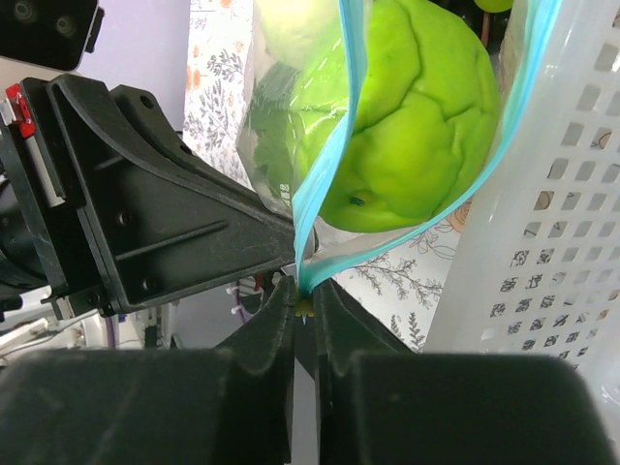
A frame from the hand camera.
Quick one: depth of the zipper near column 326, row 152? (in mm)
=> I'd estimate 107 mm.
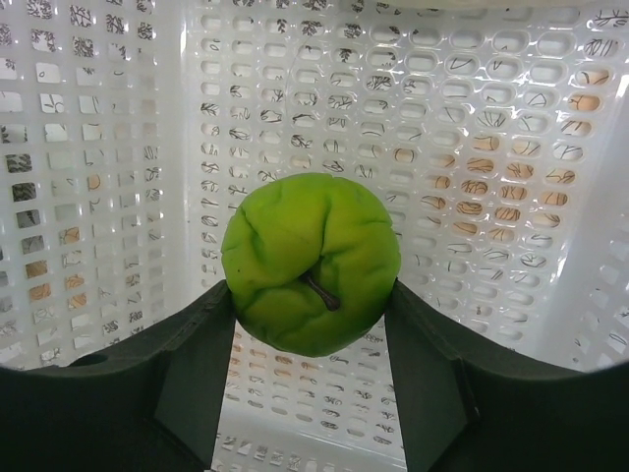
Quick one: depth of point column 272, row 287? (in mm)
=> I'd estimate 124 mm.
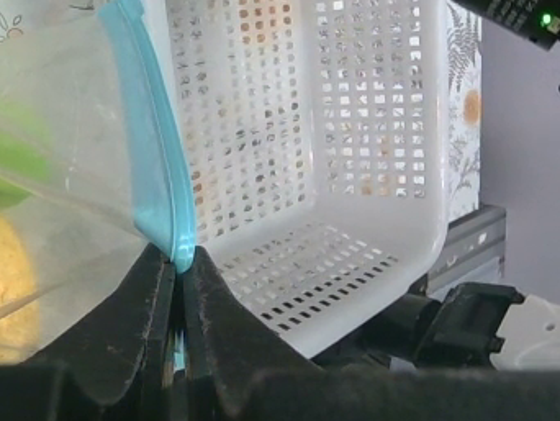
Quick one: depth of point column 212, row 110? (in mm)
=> I'd estimate 450 mm.
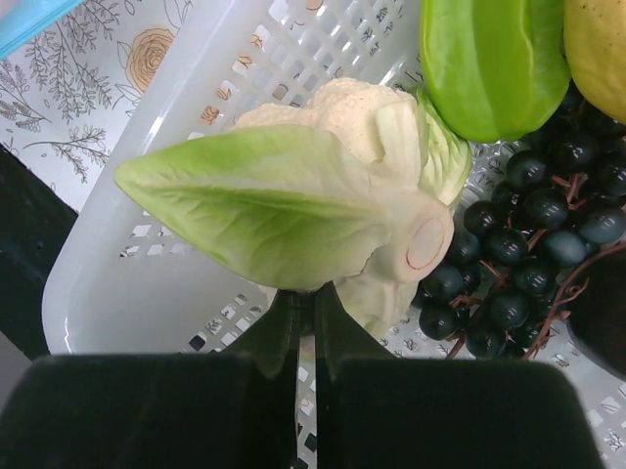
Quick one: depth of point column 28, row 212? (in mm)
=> I'd estimate 266 mm.
